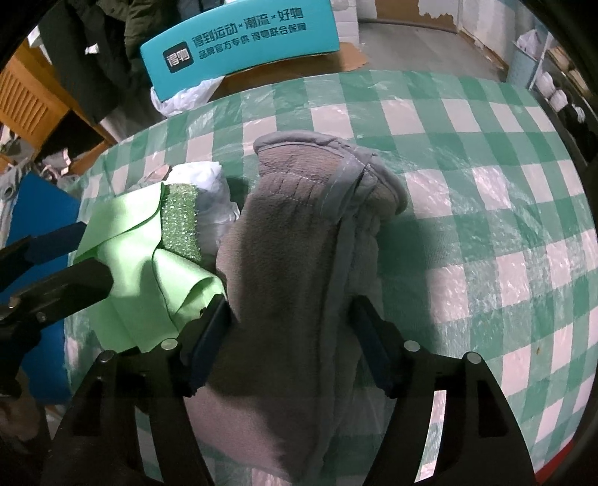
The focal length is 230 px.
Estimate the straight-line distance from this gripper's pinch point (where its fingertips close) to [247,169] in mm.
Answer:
109

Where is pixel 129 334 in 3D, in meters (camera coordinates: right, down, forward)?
(-0.108, 0.062, 0.118)

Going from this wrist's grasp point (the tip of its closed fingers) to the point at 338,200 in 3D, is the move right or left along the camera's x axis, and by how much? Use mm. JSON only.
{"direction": "right", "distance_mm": 20}

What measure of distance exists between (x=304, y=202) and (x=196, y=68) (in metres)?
0.39

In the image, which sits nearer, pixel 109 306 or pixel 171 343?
pixel 171 343

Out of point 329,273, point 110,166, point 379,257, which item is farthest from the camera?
point 110,166

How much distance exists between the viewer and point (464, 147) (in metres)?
0.13

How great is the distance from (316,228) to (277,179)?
0.03m

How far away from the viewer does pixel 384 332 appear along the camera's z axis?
77mm

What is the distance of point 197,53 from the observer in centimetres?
27.3

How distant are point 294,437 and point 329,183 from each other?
0.13 meters

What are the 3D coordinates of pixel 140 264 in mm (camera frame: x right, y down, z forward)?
(-81, 12, 107)

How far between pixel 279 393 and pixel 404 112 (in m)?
0.21

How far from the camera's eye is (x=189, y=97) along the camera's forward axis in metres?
0.33

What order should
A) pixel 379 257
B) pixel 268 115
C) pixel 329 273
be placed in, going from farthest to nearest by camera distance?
pixel 268 115 > pixel 379 257 > pixel 329 273

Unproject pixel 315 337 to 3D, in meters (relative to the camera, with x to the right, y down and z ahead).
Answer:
(0.012, 0.043, 0.097)

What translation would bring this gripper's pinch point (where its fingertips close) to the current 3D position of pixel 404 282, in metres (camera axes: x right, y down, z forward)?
(0.071, -0.011, 0.000)

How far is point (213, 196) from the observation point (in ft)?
0.42

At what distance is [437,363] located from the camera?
2.47 inches

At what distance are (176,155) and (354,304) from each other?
20.4 cm

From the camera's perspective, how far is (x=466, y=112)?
0.13 m

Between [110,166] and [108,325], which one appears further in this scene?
[110,166]

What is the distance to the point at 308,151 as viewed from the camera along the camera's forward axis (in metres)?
0.10

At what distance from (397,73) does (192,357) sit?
0.24m

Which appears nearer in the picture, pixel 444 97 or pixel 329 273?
pixel 329 273

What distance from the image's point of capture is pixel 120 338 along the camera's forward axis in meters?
0.12

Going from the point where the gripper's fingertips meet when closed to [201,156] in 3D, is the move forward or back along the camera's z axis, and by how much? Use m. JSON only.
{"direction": "forward", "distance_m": 0.058}
